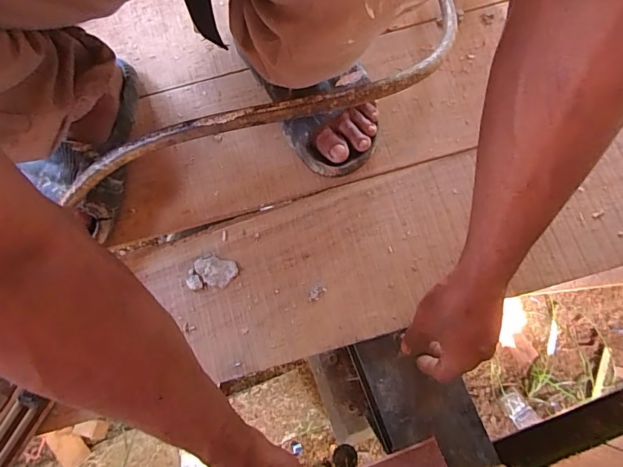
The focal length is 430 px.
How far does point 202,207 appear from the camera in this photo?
0.526 m

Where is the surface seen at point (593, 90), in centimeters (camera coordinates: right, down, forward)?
(14.9, -7.5, 22.5)

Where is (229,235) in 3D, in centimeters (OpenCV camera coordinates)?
(-9.9, 0.2, 51.6)

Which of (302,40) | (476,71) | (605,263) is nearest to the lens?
(302,40)

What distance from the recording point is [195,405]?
0.315 meters

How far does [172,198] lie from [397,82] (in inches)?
12.27

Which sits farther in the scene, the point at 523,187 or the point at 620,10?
the point at 523,187

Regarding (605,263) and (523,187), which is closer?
(523,187)

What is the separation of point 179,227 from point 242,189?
3.53 inches

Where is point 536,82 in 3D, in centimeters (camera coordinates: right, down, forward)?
(12.7, -8.5, 24.2)

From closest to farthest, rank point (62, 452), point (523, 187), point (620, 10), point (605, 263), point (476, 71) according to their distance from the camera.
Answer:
point (620, 10) < point (523, 187) < point (605, 263) < point (476, 71) < point (62, 452)

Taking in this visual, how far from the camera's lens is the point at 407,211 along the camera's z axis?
0.518 metres

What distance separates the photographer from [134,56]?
0.582m

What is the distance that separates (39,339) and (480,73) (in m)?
0.562

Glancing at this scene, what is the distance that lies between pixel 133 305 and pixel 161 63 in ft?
1.368

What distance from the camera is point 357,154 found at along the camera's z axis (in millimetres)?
506

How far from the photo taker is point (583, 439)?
2.054ft

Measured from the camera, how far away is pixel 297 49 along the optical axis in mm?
328

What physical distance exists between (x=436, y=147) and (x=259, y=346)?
0.326 metres

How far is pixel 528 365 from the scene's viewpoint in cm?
132.2

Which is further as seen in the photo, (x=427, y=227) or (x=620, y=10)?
(x=427, y=227)

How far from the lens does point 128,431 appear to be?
1.276 m

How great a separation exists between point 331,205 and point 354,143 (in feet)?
0.261
